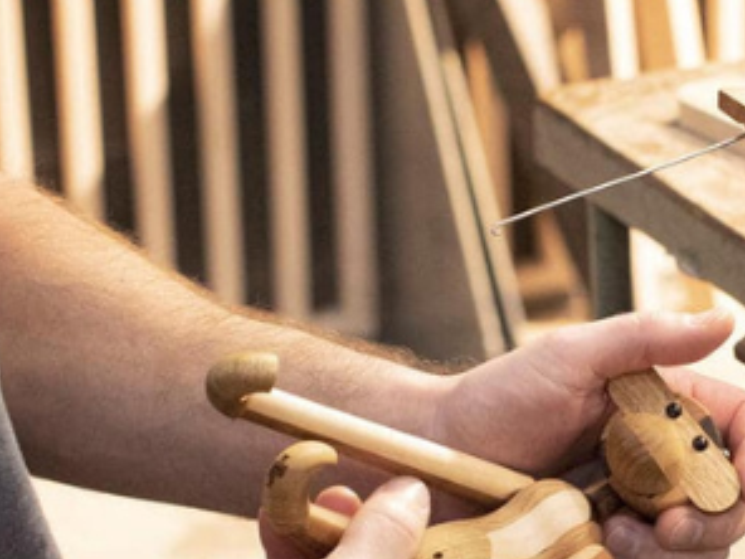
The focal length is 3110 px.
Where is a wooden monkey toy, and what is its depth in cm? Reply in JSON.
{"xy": [499, 545], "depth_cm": 129.5}
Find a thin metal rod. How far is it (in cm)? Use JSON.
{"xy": [615, 182], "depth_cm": 143.4}
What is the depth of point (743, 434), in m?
1.40
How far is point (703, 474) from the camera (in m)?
1.33
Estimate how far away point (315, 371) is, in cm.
147.8
